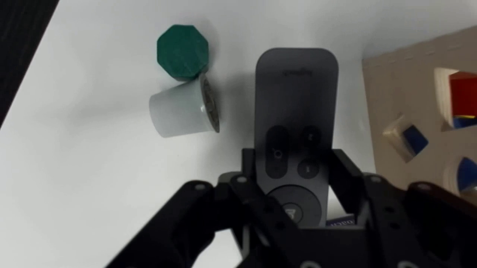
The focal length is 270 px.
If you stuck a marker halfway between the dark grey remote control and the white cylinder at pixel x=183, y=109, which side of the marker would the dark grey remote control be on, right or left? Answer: Right.
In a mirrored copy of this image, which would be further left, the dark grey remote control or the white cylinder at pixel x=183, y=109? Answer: The dark grey remote control.
